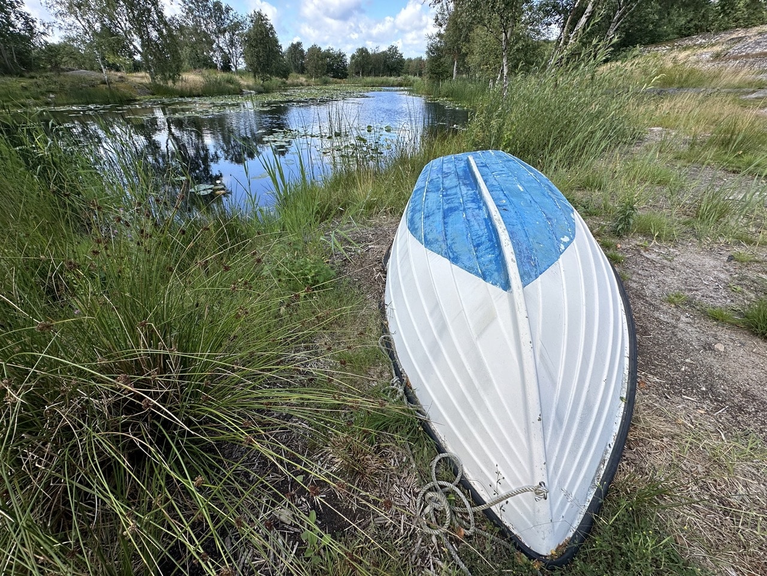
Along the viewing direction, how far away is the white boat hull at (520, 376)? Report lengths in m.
Roughly 1.934 metres from the viewpoint.
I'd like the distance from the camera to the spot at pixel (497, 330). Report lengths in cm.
It's 204.2 centimetres away.
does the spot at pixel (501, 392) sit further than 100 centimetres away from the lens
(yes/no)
yes
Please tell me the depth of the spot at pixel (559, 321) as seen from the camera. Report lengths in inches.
About 81.5 inches.
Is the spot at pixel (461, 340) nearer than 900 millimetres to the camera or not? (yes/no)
no
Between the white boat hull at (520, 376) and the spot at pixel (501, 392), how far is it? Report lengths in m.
Just about 0.128 metres.
